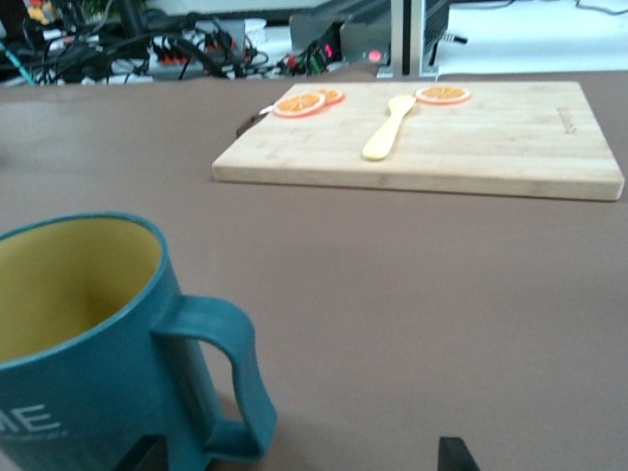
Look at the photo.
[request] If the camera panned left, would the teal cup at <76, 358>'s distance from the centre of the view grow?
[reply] no
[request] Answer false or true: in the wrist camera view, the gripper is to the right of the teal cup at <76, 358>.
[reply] true
